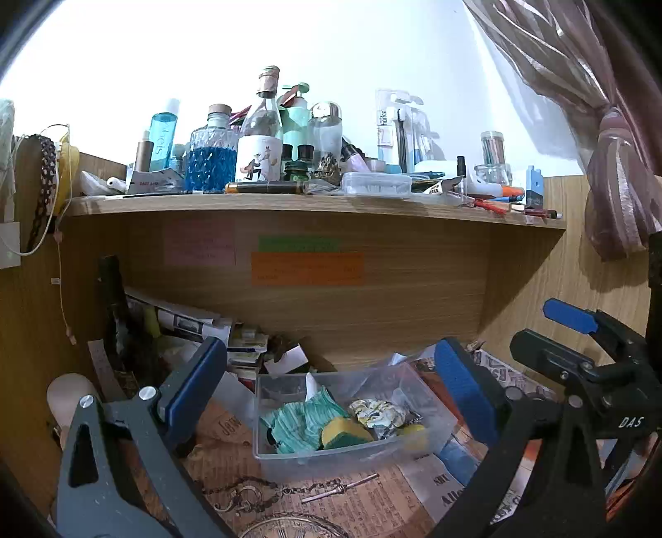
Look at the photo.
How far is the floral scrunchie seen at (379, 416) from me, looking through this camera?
0.276 meters
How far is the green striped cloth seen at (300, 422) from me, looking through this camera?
0.274 meters
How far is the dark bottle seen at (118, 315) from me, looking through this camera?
0.212 meters
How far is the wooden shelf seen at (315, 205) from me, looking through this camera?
0.229 meters
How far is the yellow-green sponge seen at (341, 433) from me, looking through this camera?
0.232 meters
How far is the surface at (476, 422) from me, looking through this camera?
0.064 meters
